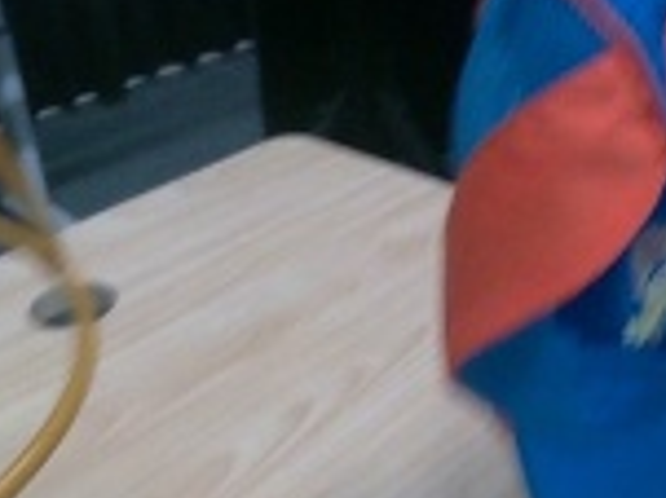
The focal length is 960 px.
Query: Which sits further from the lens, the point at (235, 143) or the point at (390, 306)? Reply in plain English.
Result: Looking at the point at (390, 306) and the point at (235, 143), the one further back is the point at (235, 143).
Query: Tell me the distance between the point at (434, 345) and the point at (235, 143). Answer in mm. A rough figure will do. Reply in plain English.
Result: From the point at (434, 345) to the point at (235, 143) it is 1863mm.
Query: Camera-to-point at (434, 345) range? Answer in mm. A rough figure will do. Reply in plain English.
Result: The distance between the lens and the point at (434, 345) is 492mm.
